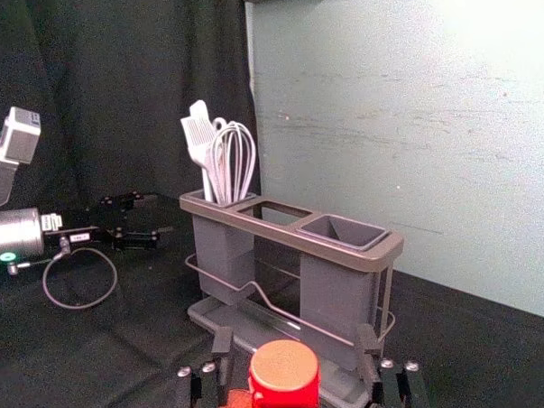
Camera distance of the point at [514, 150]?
around 65.1 centimetres
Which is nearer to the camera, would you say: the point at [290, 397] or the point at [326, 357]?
the point at [290, 397]
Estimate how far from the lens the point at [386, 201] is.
around 83.9 centimetres
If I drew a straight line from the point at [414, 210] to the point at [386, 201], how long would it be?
around 6.7 centimetres
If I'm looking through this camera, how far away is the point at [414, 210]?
around 80.2 centimetres
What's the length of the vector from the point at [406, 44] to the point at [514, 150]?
around 29.1 centimetres
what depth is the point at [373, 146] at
around 82.1 centimetres
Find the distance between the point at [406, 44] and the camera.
around 71.7 centimetres
